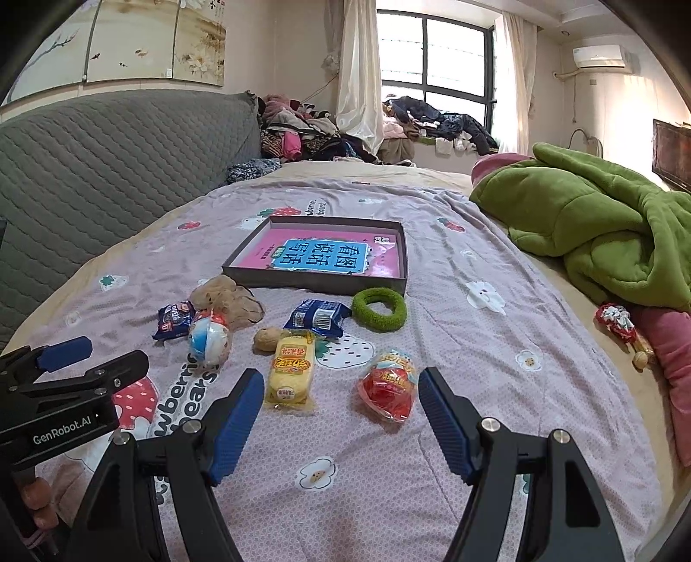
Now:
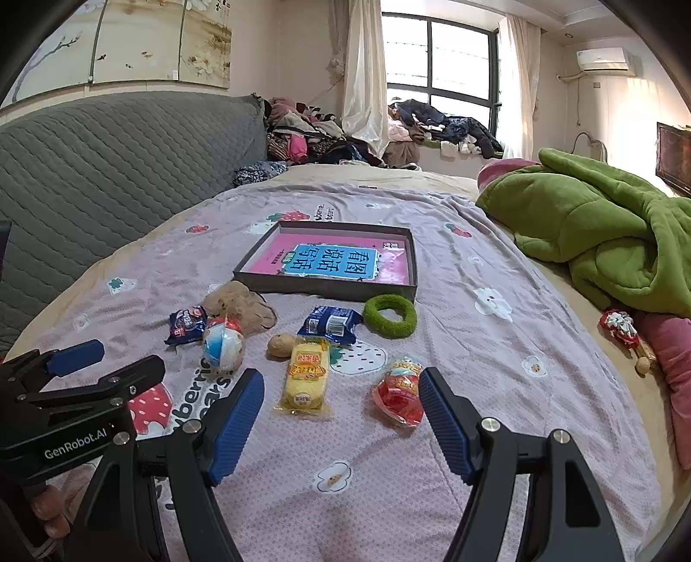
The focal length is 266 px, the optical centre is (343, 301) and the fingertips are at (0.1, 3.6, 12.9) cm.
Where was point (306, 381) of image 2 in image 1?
[289, 374]
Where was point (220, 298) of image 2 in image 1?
[207, 292]
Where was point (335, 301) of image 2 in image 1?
[324, 295]
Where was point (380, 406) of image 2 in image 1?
[365, 400]
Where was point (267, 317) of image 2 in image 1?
[254, 311]
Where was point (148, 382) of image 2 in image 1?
[133, 375]
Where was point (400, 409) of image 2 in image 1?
[387, 403]
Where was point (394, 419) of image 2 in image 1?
[381, 414]
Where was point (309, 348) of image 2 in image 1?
[295, 341]
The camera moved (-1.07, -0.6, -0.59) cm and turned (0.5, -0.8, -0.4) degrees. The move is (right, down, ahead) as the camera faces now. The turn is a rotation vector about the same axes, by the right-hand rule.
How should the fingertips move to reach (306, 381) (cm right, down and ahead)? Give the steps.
Same point in image 1: (289, 374)
Lens distortion: small
Corrected for the turn = (289, 374) rotated by (-0.5, 0.8, 0.4) degrees = (292, 376)
Parallax in x = 292 - 306 = -14 px
Pixels from centre = 292 - 343 = -51 px
Depth = (focal length × move right - pixels from centre × move ahead) / parallax = (266 × (-1.07) - (-51) × (-0.59)) / (-14) = (-284.62 - 30.09) / (-14) = -314.71 / (-14) = 22.5 cm
Right of the camera ≈ -3.3 cm
Down from the camera ≈ 7.0 cm
From the fingertips = (right, down, depth) - fingertips = (-3.3, 7.0, 22.5) - (0.1, 3.6, 12.9) = (-3.4, 3.4, 9.6) cm
Between the fingers? no
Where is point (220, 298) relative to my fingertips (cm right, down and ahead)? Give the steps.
Same point in image 1: (207, 292)
Lens distortion: small
Corrected for the turn = (207, 292) rotated by (-0.5, 0.8, 0.4) degrees = (212, 293)
Parallax in x = 212 - 220 = -8 px, too small to triangulate
Depth by eye ≈ 30.8 cm
Right of the camera ≈ -15.4 cm
Down from the camera ≈ -0.5 cm
From the fingertips = (right, down, depth) - fingertips = (-15.4, -0.5, 30.8) - (0.1, 3.6, 12.9) = (-15.5, -4.1, 17.9) cm
Between the fingers? no
